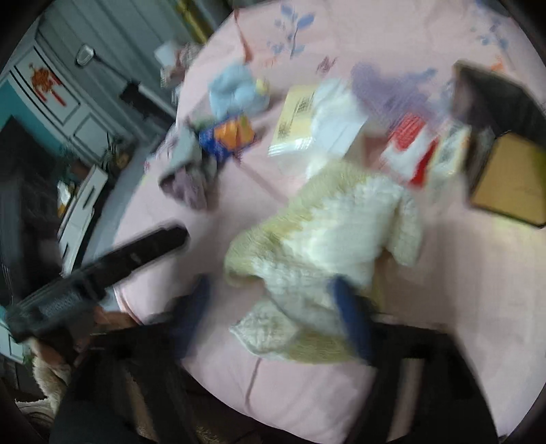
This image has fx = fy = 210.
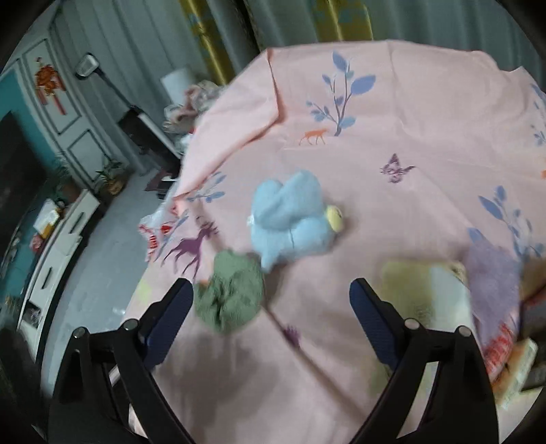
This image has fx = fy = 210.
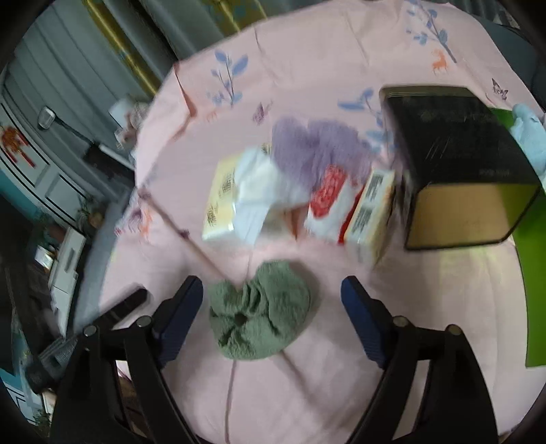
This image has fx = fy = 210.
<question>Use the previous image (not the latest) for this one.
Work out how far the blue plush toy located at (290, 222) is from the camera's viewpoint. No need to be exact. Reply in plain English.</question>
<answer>That's 205 millimetres.</answer>
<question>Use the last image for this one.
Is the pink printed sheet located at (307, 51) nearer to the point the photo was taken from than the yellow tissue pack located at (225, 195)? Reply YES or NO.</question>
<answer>NO</answer>
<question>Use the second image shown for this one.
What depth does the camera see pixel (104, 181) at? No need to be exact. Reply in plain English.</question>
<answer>Its depth is about 1541 millimetres.</answer>
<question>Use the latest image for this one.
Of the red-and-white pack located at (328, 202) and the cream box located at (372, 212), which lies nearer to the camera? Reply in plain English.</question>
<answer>The cream box is closer to the camera.</answer>
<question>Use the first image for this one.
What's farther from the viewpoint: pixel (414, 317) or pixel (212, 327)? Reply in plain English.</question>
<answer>Probably pixel (212, 327).</answer>
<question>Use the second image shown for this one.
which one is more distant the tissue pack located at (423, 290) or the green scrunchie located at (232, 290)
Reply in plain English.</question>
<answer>Probably the green scrunchie.</answer>
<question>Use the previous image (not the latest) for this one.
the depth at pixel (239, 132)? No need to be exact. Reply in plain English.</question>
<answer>Depth: 473 millimetres.</answer>
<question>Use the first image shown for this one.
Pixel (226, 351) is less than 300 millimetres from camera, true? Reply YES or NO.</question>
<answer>YES</answer>
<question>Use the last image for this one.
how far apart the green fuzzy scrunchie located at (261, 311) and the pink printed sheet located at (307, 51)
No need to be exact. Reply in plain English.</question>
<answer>About 552 millimetres.</answer>
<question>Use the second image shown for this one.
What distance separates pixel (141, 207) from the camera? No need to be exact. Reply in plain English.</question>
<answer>Close to 1395 millimetres.</answer>
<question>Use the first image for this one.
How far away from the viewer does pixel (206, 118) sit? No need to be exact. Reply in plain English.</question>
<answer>Looks like 291 millimetres.</answer>
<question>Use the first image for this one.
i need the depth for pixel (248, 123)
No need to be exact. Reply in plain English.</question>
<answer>Depth: 258 millimetres.</answer>
